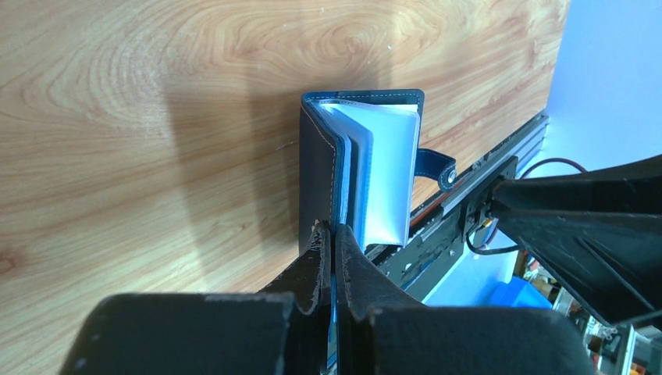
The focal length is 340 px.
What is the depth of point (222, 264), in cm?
18.8
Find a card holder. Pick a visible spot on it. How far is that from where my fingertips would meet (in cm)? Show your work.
Where the fingertips would meet: at (333, 230), depth ≈ 14.9 cm
Card holder: at (361, 156), depth ≈ 13.0 cm
Forward = object depth - fingertip depth = 13.0 - 14.9 = -1.9 cm
Right of the fingertips ≈ 1.1 cm
Down from the fingertips ≈ -3.1 cm
Distance = √(forward² + right² + down²) = √((-1.9)² + 1.1² + (-3.1)²) = 3.8 cm
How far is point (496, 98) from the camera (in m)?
0.43
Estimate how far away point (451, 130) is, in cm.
36.0
